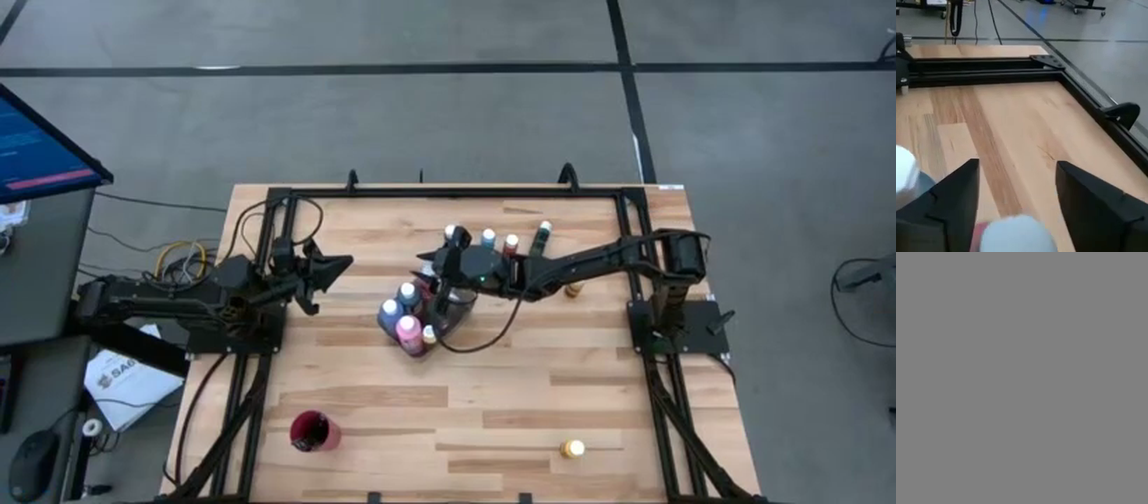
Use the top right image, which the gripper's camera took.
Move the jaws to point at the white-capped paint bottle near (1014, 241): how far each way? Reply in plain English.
Adjust 0.004 meters to the left and 0.010 meters down.
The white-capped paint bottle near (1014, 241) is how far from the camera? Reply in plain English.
It's roughly 0.084 meters from the lens.
